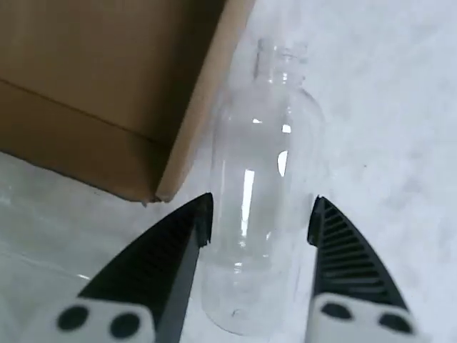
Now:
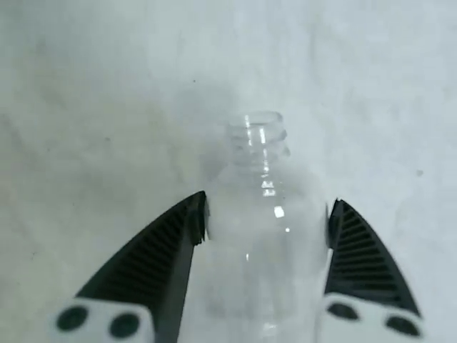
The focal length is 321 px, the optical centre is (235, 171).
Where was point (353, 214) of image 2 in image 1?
on the gripper
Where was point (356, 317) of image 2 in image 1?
on the gripper
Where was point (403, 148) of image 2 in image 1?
out of view
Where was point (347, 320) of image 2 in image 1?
on the gripper
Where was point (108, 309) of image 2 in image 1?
on the gripper
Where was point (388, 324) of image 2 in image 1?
on the gripper
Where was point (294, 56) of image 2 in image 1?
out of view
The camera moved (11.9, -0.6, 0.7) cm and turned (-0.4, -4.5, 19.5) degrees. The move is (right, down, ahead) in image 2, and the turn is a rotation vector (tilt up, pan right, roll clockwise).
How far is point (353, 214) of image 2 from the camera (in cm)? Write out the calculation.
Match in image 1: it moves with the camera, so can't triangulate
Estimated depth ≈ 12.2 cm
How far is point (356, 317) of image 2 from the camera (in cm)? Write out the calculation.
Match in image 1: it moves with the camera, so can't triangulate
Estimated depth ≈ 7.6 cm
